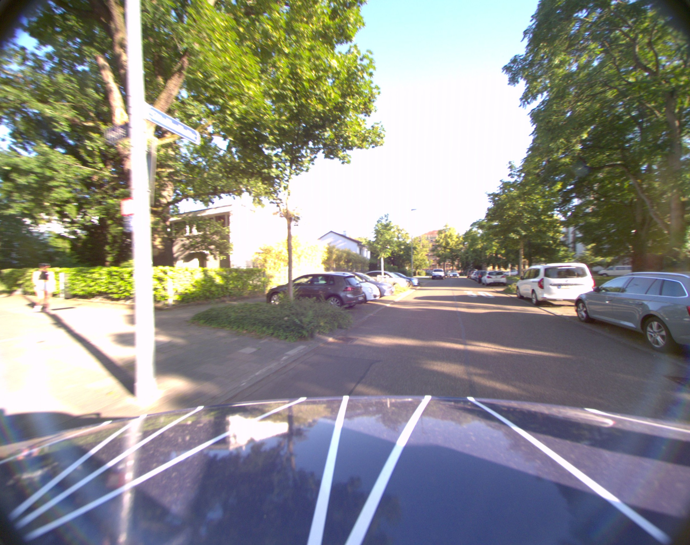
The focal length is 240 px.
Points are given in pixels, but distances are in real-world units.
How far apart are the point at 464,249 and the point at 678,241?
5915cm

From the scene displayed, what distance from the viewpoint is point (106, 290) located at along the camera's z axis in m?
10.3

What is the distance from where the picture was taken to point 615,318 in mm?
5722

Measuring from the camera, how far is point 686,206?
53.1 ft

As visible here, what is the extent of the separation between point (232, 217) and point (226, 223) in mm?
1069

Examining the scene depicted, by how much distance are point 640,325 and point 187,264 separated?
23594mm

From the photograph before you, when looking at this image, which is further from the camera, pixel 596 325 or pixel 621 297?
pixel 596 325

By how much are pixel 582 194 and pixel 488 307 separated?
1130 inches

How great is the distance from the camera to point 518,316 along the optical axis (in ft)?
28.2

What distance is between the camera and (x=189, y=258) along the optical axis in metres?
19.2

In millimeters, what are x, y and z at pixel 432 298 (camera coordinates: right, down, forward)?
(5056, 1344, 14192)

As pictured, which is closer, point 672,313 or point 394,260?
point 672,313

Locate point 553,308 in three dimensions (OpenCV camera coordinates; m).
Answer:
(8.70, 1.38, 10.20)

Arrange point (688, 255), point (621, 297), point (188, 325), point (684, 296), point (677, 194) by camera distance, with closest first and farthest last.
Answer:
point (684, 296) < point (621, 297) < point (188, 325) < point (677, 194) < point (688, 255)

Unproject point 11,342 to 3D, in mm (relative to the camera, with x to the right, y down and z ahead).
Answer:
(-7868, 1576, 5698)

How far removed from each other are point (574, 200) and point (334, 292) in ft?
108

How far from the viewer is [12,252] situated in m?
25.1

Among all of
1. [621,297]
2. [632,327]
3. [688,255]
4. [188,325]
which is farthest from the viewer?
[688,255]

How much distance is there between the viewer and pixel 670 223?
50.1 ft

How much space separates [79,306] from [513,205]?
23301mm

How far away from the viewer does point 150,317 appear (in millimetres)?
8293

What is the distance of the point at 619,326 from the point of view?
5.57 metres

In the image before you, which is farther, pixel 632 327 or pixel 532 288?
pixel 532 288
